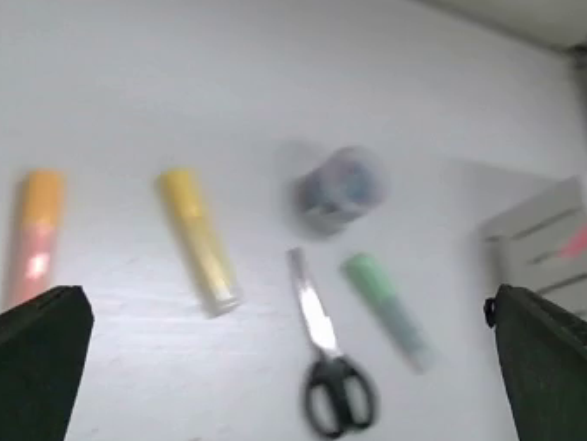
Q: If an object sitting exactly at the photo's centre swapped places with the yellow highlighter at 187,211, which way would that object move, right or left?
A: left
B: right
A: A
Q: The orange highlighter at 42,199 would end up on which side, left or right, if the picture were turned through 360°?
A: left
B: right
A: A
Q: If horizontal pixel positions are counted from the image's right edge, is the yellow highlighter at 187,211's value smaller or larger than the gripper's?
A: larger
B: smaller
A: A
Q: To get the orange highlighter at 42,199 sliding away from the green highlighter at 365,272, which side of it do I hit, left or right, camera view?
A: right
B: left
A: A
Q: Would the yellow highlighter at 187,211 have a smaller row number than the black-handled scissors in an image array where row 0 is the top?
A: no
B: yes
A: B
